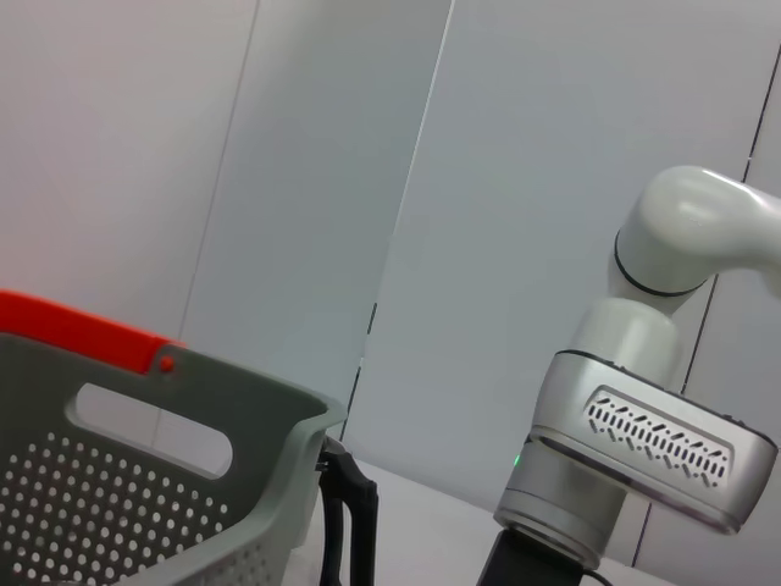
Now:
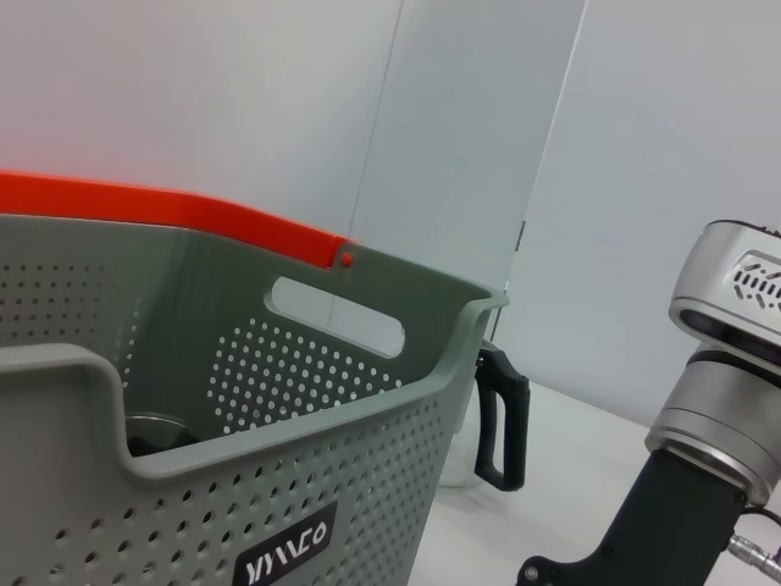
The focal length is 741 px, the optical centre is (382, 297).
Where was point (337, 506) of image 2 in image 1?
out of view
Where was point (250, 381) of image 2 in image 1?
[47, 508]
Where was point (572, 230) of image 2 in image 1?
[423, 314]
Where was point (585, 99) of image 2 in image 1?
[431, 186]
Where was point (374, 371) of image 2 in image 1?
[195, 495]
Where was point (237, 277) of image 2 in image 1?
[34, 384]
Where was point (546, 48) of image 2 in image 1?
[392, 135]
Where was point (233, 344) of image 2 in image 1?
[27, 464]
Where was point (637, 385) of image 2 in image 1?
[489, 471]
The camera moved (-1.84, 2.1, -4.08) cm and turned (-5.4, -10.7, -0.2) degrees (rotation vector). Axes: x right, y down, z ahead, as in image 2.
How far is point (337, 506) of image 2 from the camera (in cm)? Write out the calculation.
In image 1: out of view, so can't triangulate
Depth ≈ 30.3 cm
